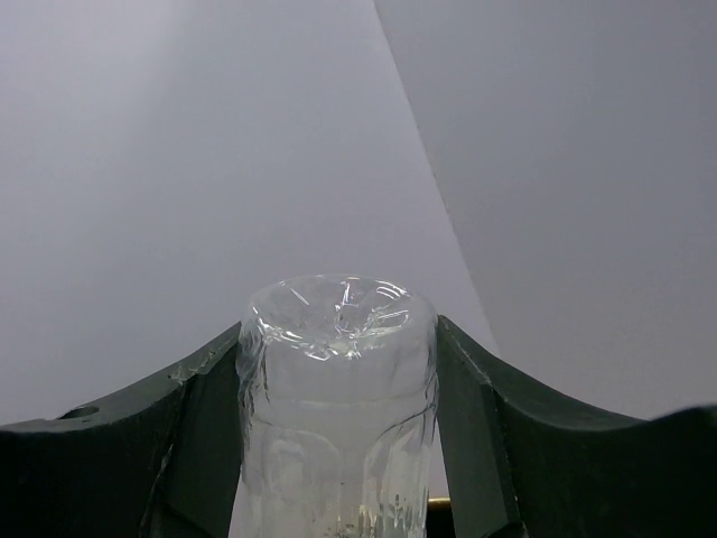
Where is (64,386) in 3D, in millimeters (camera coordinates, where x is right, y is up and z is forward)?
(-280, -107, 413)

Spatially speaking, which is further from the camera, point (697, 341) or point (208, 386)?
point (697, 341)

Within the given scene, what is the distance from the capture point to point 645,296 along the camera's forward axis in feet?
1.295

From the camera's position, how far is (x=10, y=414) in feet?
1.296

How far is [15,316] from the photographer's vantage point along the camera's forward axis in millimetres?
400

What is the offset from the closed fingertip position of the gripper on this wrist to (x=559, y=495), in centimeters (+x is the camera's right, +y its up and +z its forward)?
(3.2, -1.0, -9.1)

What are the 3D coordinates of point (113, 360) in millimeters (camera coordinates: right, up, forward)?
(-239, -85, 425)

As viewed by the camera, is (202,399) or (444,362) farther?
(444,362)

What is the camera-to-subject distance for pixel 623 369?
0.434 metres

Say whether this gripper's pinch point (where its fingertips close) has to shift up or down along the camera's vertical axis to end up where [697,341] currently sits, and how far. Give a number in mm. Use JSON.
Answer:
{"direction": "down", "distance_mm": 39}

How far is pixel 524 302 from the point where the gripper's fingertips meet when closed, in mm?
374

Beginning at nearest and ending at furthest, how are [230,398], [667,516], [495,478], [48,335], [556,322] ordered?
[667,516] → [495,478] → [230,398] → [48,335] → [556,322]

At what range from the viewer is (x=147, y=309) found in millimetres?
427

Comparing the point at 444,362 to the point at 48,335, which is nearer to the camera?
the point at 444,362

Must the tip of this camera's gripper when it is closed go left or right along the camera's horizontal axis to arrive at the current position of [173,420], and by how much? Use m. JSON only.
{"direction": "left", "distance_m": 0.030}

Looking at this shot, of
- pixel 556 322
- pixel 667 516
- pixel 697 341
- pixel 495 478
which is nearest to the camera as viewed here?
pixel 667 516

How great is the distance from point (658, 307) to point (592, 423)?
39.9cm

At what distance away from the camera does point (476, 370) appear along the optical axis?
98mm

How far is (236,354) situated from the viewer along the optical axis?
0.402 feet

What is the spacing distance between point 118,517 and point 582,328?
467 mm

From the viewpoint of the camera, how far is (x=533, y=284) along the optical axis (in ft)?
1.525

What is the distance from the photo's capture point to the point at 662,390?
409 millimetres

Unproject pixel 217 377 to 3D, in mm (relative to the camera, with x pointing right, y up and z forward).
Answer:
(-34, -25, 106)

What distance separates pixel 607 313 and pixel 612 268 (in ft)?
0.153

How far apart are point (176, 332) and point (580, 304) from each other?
1.324 ft

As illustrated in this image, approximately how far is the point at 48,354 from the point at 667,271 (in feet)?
1.833

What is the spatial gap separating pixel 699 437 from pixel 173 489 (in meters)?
0.082
